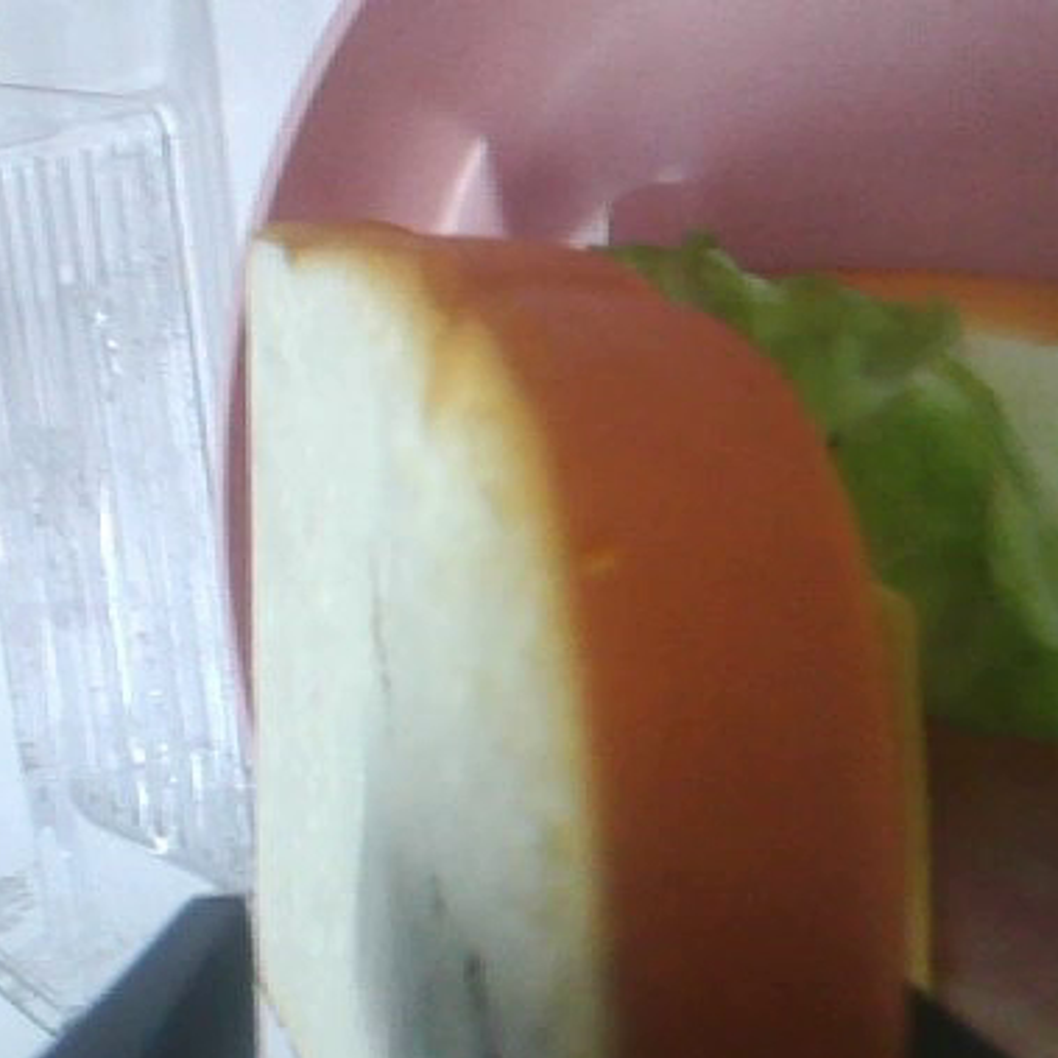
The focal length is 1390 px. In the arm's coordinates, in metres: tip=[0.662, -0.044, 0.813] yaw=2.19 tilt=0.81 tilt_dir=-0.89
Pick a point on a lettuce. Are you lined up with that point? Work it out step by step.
Lettuce: at (1031, 649)
Going straight down, the gripper lands at: (896, 710)
Error right in the picture ≈ 0.025 m
Error up in the picture ≈ 0.024 m
Picture right, in the arm's axes = (cos(yaw), sin(yaw)) = (cos(2.19), sin(2.19)) = (-0.580, 0.814)
Picture up, in the arm's axes = (-sin(yaw), cos(yaw)) = (-0.814, -0.580)
Move = error right × picture right + error up × picture up = 0.025 × (-0.580, 0.814) + 0.024 × (-0.814, -0.580) = (-0.034, 0.006) m
Target = tip + move = (0.662, -0.044) + (-0.034, 0.006) = (0.628, -0.038) m
Distance to move = √((-0.034)² + 0.006²) = 0.035 m
Lined up (within 0.02 m)? 0.035 ≥ 0.02, so no
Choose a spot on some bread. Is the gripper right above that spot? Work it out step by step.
Bread: at (584, 810)
Going straight down, the gripper lands at: (896, 710)
Error right in the picture ≈ 0.029 m (measured parallel to the ground, though from here the point appears left of the landing spot)
Error up in the picture ≈ 0.038 m (measured parallel to the ground, though from here the point appears below the landing spot)
Picture right, in the arm's axes = (cos(yaw), sin(yaw)) = (cos(2.19), sin(2.19)) = (-0.580, 0.814)
Picture up, in the arm's axes = (-sin(yaw), cos(yaw)) = (-0.814, -0.580)
Move = error right × picture right + error up × picture up = 0.029 × (-0.580, 0.814) + 0.038 × (-0.814, -0.580) = (-0.048, 0.002) m
Target = tip + move = (0.662, -0.044) + (-0.048, 0.002) = (0.614, -0.042) m
Distance to move = √((-0.048)² + 0.002²) = 0.048 m
Lined up (within 0.02 m)? 0.048 ≥ 0.02, so no
